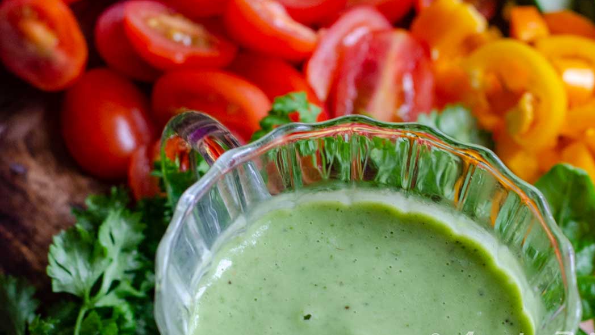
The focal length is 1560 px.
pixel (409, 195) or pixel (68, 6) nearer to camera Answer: It's pixel (409, 195).
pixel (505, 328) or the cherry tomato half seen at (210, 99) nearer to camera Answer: It's pixel (505, 328).
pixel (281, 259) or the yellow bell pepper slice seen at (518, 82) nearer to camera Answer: It's pixel (281, 259).
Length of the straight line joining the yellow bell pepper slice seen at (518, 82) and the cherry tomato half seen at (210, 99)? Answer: It's about 7.4 centimetres.
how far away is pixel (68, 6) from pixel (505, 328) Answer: I'd say 16.5 centimetres.
